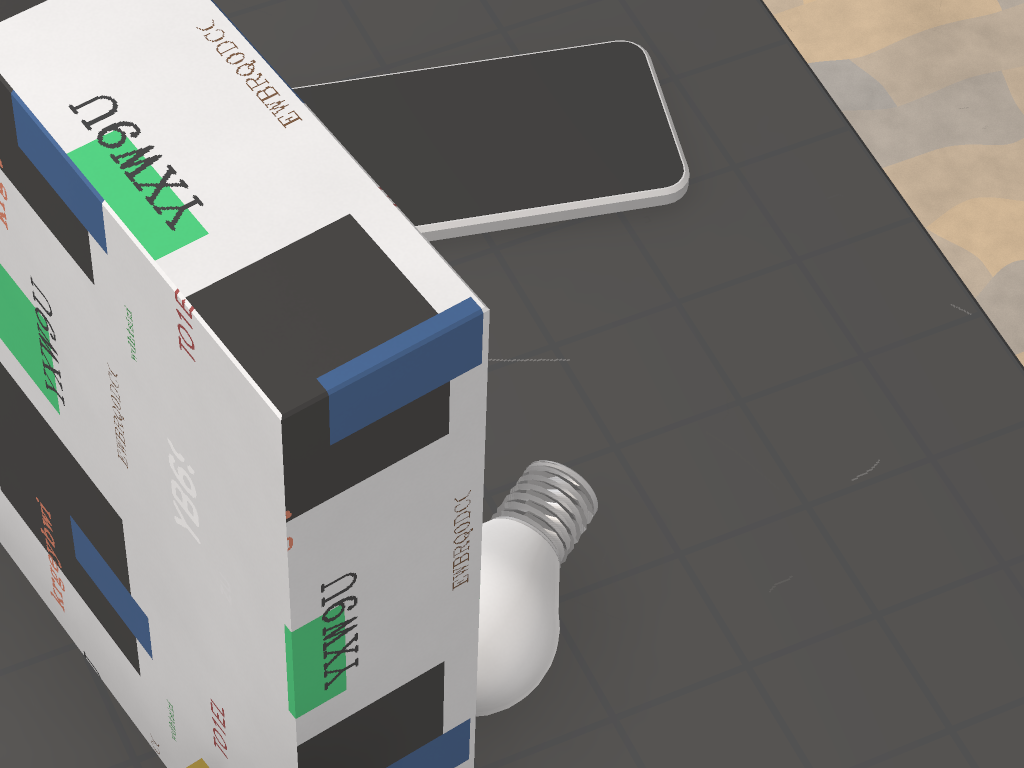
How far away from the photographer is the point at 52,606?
975 mm

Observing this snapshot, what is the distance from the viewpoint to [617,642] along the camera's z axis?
979 mm

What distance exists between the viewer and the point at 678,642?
98.0 cm

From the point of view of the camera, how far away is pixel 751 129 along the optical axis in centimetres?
110.9

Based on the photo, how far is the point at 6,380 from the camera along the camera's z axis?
2.945 ft

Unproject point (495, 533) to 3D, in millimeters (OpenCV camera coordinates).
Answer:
(-5, 44, 948)

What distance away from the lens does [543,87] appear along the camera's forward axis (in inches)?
43.60

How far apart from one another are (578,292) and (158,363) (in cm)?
31.3

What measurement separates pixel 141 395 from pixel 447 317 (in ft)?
0.331

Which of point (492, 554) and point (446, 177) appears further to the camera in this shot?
point (446, 177)

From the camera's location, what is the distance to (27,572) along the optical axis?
98.2 centimetres

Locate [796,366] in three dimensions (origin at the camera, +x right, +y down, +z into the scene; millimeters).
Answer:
(92, -6, 1046)

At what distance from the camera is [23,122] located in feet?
2.533

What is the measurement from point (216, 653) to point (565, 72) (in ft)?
1.100

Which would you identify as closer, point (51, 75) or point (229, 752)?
point (51, 75)

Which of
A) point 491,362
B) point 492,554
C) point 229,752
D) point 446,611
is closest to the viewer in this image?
point 446,611

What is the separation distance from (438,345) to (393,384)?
0.013 metres
